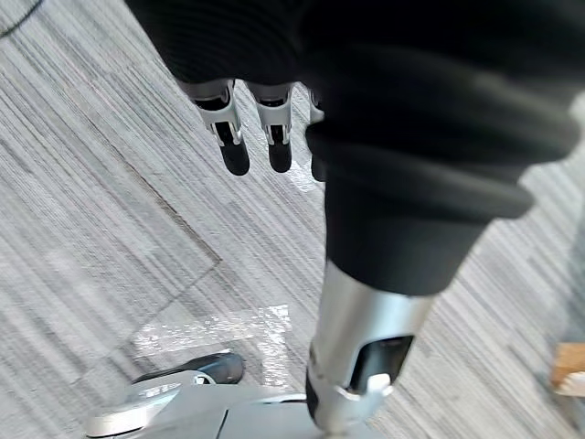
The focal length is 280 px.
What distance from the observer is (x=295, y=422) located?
0.145 m

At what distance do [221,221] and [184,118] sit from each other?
0.744 ft

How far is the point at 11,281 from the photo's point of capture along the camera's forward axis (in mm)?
469

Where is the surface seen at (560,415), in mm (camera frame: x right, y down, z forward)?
(681, 490, 709)

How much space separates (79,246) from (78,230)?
28 mm

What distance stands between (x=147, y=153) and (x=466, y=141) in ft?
1.992

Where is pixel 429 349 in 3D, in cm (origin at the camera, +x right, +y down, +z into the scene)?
(29.0, 27.4, 62.4)

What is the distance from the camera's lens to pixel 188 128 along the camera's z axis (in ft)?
1.860

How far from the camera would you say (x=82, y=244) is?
1.645 feet

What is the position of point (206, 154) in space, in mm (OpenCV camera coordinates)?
(-193, -152, 568)

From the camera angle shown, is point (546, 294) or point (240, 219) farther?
point (546, 294)

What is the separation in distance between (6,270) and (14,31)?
1.501 feet

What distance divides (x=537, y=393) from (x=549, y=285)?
29.3 cm

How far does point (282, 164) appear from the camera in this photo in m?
0.192

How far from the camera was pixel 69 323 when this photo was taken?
480 millimetres

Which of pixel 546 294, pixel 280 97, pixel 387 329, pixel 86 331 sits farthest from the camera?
pixel 546 294

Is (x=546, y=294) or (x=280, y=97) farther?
(x=546, y=294)

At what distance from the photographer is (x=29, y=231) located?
1.596ft

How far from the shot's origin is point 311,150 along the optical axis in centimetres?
6.3

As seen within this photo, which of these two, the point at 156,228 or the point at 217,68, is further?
the point at 156,228

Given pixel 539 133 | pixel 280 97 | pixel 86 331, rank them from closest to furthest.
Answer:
pixel 539 133
pixel 280 97
pixel 86 331

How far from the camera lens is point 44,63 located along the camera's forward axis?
52.2 centimetres

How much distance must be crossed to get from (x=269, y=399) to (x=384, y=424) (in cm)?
50.2
